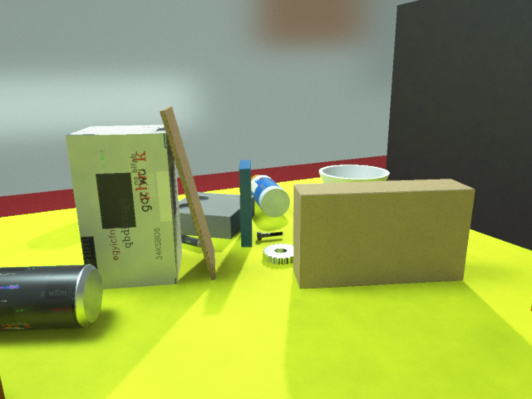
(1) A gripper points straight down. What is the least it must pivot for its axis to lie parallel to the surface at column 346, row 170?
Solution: 19 degrees.
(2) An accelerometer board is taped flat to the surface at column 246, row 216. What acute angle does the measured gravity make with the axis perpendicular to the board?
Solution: 90 degrees.
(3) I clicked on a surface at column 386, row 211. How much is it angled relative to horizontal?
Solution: 90 degrees.
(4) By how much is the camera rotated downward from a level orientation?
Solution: 16 degrees.
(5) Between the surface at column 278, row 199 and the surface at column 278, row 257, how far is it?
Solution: 17.4 centimeters.
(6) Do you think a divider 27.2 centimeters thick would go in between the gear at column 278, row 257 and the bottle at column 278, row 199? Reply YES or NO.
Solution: NO.
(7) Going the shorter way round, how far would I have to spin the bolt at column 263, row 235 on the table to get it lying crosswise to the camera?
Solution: 14 degrees.
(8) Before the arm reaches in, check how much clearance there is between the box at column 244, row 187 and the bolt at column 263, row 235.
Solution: 0.6 centimeters.
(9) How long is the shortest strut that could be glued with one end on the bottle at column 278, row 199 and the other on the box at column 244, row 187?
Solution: 5.7 centimeters.
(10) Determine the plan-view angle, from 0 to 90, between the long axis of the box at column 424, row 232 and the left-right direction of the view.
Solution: 5 degrees.
